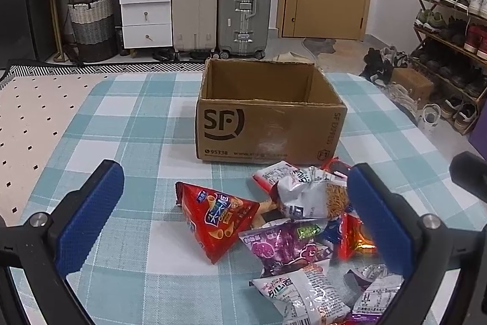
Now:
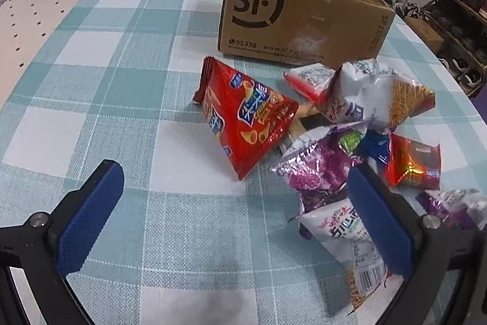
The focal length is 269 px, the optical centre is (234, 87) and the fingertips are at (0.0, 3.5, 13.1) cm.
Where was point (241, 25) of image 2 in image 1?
[213, 138]
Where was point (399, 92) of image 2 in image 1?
[333, 192]
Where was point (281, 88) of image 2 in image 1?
[249, 188]
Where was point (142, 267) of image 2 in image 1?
out of view
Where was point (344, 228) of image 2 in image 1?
[276, 291]
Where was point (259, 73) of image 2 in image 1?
[233, 174]
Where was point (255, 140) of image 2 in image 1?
[222, 236]
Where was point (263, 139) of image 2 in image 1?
[229, 234]
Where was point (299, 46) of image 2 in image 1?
[264, 150]
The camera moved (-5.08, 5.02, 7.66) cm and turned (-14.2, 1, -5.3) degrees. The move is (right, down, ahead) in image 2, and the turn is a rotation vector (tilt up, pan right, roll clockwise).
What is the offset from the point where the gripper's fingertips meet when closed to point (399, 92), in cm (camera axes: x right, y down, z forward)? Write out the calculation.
Same point in image 1: (333, 192)
Lens distortion: too large to triangulate
Estimated depth ≈ 19.2 cm
Right of the camera ≈ 13.6 cm
Down from the camera ≈ 0.4 cm
Offset = (right, down, depth) − fingertips = (13.6, 0.4, 19.2) − (0.0, 3.5, 13.1) = (13.6, -3.1, 6.1) cm
Is that point where the fingertips would close? no
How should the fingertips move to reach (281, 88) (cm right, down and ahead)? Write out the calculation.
Same point in image 1: (249, 188)
Lens distortion: small
Corrected for the turn = (249, 188) rotated by (14.2, -1, 5.3) degrees = (238, 118)
Shift in x = 238 − 281 = -43 px
Pixels from centre = 238 − 234 = 4 px
Depth = (focal length × move right − pixels from centre × move ahead) / shift = (269 × (-5.08) − 4 × 7.66) / (-43) = (-1366.52 − 30.64) / (-43) = -1397.16 / (-43) = 32.5 cm
Right of the camera = (x − centre x) × depth / focal length = (281 − 234) × 32.5 / 269 = 5.7 cm
Down from the camera = (y − centre y) × depth / focal length = (88 − 87) × 32.5 / 269 = 0.1 cm
Offset = (right, down, depth) − fingertips = (5.7, 0.1, 32.5) − (0.0, 3.5, 13.1) = (5.7, -3.4, 19.4) cm
Is that point where the fingertips would close? no
